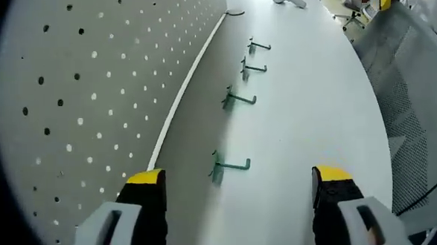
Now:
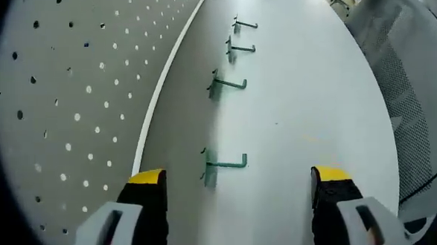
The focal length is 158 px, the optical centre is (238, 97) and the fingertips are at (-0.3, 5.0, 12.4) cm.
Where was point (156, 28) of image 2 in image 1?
[168, 40]
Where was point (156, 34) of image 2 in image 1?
[167, 46]
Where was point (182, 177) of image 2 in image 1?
[189, 176]
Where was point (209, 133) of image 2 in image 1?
[220, 138]
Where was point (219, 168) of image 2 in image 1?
[226, 169]
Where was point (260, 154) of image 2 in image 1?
[265, 160]
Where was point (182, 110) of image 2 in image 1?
[198, 118]
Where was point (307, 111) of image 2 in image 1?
[309, 126]
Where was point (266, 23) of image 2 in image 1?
[279, 43]
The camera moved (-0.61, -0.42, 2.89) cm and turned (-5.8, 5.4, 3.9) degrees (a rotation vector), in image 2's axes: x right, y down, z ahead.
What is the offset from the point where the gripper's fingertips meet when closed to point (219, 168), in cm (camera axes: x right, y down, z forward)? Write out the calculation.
Match in image 1: (226, 169)
Lens distortion: small
Corrected for the turn = (226, 169) rotated by (5.8, -5.4, -3.9) degrees = (216, 152)
Disparity in y = 152 - 168 = -16 px
Pixels from centre = 152 - 97 = 55 px
Depth = (focal length * move down - pixels from centre * move ahead) / disparity = (158 * (-0.42) - 55 * 2.89) / (-16) = (-66.36 - 158.95) / (-16) = -225.31 / (-16) = 14.1 cm
Right of the camera ≈ -1.8 cm
Down from the camera ≈ 6.9 cm
From the fingertips = (right, down, depth) - fingertips = (-1.8, 6.9, 14.1) - (-0.3, 5.0, 12.4) = (-1.5, 1.9, 1.7) cm
Is that point where the fingertips would close? no
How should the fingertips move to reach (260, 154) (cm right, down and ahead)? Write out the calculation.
Match in image 1: (265, 160)
Lens distortion: too large to triangulate
Depth by eye ≈ 15.7 cm
Right of the camera ≈ 2.3 cm
Down from the camera ≈ 6.0 cm
From the fingertips = (right, down, depth) - fingertips = (2.3, 6.0, 15.7) - (-0.3, 5.0, 12.4) = (2.6, 1.0, 3.3) cm
Is that point where the fingertips would close? no
